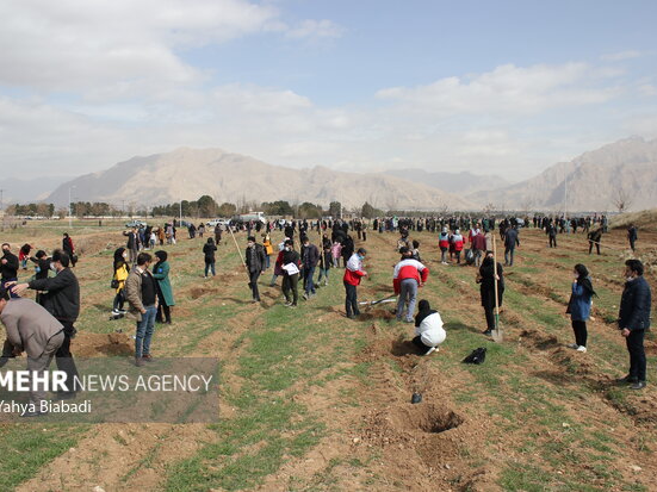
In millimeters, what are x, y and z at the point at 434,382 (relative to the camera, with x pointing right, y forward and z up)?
(1737, 8054, -2248)

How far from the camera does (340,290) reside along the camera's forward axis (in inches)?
659

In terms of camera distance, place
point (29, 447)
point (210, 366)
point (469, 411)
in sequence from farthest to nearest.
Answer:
point (210, 366), point (469, 411), point (29, 447)

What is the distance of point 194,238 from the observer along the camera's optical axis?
42.6m

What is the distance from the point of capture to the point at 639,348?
802 cm

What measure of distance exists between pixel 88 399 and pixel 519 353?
7784 millimetres

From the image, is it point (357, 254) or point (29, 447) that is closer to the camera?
point (29, 447)

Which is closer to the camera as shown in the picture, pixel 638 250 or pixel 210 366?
pixel 210 366

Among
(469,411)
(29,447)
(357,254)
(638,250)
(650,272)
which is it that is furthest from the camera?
(638,250)

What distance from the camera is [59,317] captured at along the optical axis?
6955 mm

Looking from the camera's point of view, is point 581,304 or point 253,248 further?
point 253,248

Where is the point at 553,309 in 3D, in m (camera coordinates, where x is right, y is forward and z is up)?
(6.64, 14.53, -1.87)

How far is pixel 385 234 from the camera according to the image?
2000 inches

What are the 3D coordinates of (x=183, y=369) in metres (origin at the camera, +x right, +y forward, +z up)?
(-2.52, 8.48, -2.15)

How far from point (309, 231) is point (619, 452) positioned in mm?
47480

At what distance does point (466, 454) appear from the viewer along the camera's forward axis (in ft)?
19.4

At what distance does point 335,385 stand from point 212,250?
40.8 feet

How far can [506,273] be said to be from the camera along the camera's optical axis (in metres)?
20.7

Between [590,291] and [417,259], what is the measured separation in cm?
626

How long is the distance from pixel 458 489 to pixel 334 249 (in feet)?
51.9

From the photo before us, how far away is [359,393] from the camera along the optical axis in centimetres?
798

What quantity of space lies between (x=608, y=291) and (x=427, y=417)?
13.3 metres

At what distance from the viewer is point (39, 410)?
6416mm
